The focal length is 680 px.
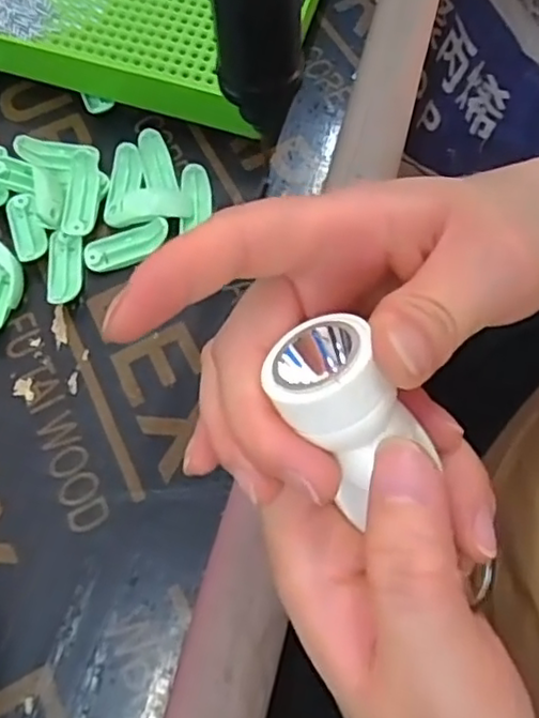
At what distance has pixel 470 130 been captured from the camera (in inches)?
27.10

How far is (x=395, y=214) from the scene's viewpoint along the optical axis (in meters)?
0.18

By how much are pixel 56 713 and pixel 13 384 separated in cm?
12.1

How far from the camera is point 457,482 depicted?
0.20 metres

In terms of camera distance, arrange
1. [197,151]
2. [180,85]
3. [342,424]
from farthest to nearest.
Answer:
[197,151], [180,85], [342,424]

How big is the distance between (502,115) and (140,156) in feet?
1.52

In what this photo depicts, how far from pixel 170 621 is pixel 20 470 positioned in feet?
0.28

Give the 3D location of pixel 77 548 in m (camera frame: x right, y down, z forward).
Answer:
(-0.076, 0.071, 0.287)

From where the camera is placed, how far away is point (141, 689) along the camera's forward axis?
27.6 centimetres

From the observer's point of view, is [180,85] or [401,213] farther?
[180,85]

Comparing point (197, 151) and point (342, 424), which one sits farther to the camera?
point (197, 151)

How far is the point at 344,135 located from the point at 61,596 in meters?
0.24

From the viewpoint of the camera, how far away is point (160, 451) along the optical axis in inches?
11.74

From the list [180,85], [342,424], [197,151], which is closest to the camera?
[342,424]

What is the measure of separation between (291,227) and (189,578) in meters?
0.17

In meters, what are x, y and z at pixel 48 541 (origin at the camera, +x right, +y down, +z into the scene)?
(-0.088, 0.069, 0.287)

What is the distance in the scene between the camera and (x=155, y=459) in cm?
29.7

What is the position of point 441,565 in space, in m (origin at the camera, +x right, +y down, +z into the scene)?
(0.036, 0.041, 0.158)

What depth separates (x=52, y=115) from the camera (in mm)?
340

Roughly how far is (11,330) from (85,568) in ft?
0.35

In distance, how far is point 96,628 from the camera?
28.0 centimetres

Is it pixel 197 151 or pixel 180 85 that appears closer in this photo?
pixel 180 85

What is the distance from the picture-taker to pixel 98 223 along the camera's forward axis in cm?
31.8
